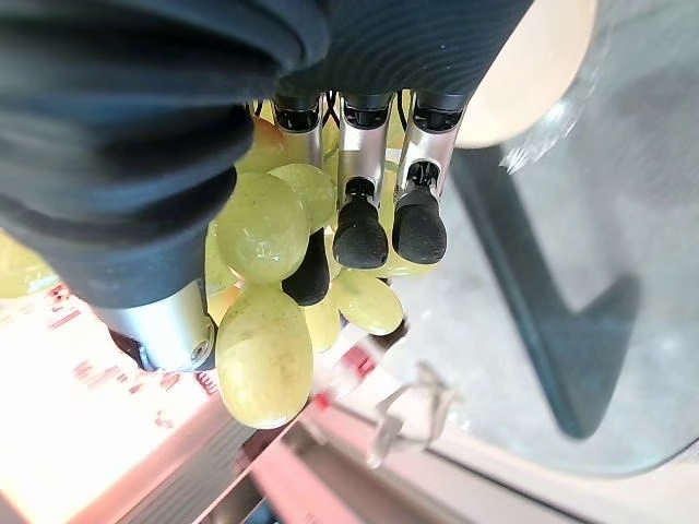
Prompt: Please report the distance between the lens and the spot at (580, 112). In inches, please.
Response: approx. 12.1 inches

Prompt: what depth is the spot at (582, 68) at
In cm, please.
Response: approx. 28.3 centimetres

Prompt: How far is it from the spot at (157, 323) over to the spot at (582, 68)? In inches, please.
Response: approx. 14.4 inches

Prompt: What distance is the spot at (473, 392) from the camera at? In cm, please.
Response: approx. 67.6 centimetres

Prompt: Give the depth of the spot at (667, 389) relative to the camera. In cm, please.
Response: approx. 39.7 centimetres

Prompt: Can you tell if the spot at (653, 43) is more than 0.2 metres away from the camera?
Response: yes

